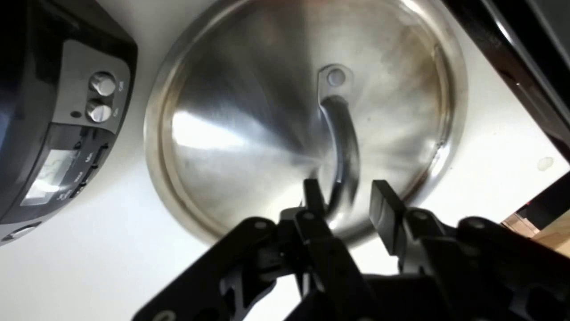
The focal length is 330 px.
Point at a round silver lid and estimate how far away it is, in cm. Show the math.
Location: (244, 136)
Endpoints: (145, 121), (463, 121)
Apparent size = 463 - 145 = 318 px
True size ~ 19.0 cm
Distance from the camera = focal length * true size / apparent size = 330 * 19.0 / 318 = 19.7 cm
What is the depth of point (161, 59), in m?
0.168
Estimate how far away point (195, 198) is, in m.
0.204
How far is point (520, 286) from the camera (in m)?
0.104
